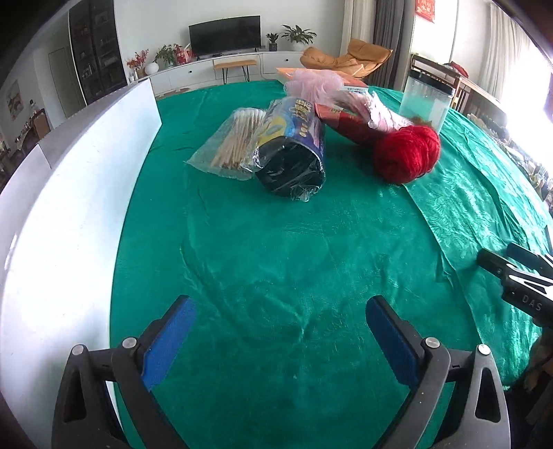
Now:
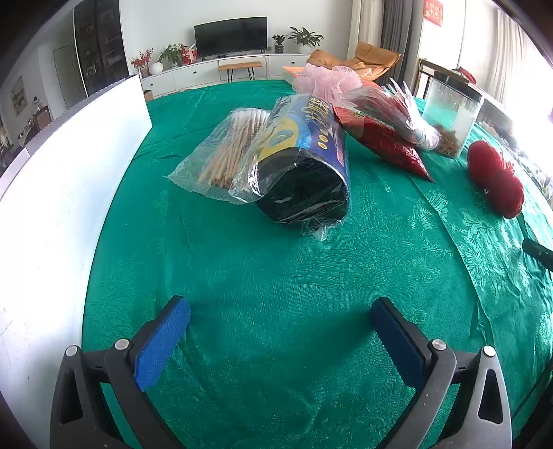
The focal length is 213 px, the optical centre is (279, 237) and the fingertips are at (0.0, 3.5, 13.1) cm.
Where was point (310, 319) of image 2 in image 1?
[298, 255]
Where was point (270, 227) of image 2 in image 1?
[268, 195]
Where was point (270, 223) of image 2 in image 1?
[268, 192]
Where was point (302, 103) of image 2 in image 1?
[290, 104]
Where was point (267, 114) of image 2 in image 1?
[263, 113]
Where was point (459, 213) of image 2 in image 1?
[426, 187]
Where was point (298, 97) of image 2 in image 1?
[287, 99]
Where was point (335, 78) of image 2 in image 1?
[320, 81]
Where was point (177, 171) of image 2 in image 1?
[194, 157]
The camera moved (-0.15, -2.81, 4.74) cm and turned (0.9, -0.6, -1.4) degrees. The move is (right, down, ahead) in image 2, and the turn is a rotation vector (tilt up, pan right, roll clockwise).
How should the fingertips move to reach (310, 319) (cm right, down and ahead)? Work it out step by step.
In image 1: (298, 255)
Lens distortion: too large to triangulate
Depth by eye ≈ 10.7 cm
Right of the camera ≈ 1.7 cm
Down from the camera ≈ 4.4 cm
From the fingertips = (right, down, depth) − fingertips = (1.7, 4.4, 10.7) − (0.0, 3.5, 13.1) = (1.7, 0.9, -2.4) cm
Between the fingers? maybe
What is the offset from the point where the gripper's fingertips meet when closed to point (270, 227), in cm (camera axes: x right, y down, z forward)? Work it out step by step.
In image 1: (268, 195)
Lens distortion: small
Without the rotation = (268, 195) rotated by (-0.9, 0.6, 1.4) degrees = (271, 198)
Parallax in y = 198 − 227 = -29 px
Pixels from centre = 198 − 237 = -39 px
Depth = (focal length × move down − pixels from centre × move ahead) / parallax = (213 × (-2.81) − (-39) × 4.74) / (-29) = (-598.53 − (-184.86)) / (-29) = -413.67 / (-29) = 14.3 cm
Right of the camera = (x − centre x) × depth / focal length = (270 − 279) × 14.3 / 213 = -0.6 cm
Down from the camera = (y − centre y) × depth / focal length = (227 − 237) × 14.3 / 213 = -0.7 cm
From the fingertips = (right, down, depth) − fingertips = (-0.6, -0.7, 14.3) − (0.0, 3.5, 13.1) = (-0.6, -4.2, 1.2) cm
Between the fingers? no
